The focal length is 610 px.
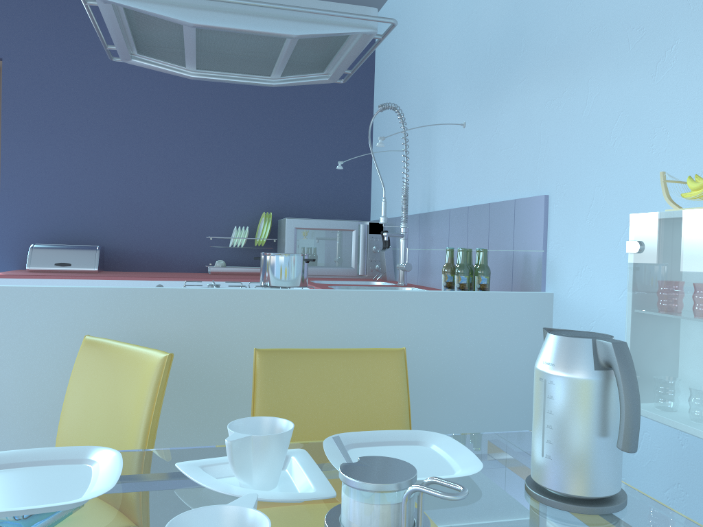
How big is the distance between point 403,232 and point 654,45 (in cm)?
159

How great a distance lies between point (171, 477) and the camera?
0.86 meters

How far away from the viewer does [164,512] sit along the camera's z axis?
2.45ft

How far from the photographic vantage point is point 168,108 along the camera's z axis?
12.3ft

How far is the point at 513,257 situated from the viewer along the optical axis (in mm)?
2194

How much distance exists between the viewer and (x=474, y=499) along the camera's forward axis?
816 mm

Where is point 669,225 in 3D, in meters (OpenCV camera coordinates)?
(0.67, -0.08, 1.28)

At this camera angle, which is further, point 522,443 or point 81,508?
point 522,443

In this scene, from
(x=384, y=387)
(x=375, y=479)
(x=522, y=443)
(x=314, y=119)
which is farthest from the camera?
(x=314, y=119)

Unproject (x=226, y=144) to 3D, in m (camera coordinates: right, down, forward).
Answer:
(-0.79, -0.75, 3.85)

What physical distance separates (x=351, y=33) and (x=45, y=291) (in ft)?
3.71

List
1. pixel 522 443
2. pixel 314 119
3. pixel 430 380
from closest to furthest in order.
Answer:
pixel 522 443 → pixel 430 380 → pixel 314 119

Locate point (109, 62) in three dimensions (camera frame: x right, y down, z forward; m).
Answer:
(-1.46, -1.21, 3.67)

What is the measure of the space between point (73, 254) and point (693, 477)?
311cm

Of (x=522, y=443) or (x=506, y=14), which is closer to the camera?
(x=522, y=443)

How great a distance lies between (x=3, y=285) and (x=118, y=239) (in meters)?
2.19

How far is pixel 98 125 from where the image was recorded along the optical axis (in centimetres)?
367

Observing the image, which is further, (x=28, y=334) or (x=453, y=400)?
(x=453, y=400)

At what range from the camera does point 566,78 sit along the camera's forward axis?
1928mm

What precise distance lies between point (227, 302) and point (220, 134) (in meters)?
2.36

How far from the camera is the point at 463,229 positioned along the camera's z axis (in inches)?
103

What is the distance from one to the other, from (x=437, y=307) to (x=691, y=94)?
874 mm

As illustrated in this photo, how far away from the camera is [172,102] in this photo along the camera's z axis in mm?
3767
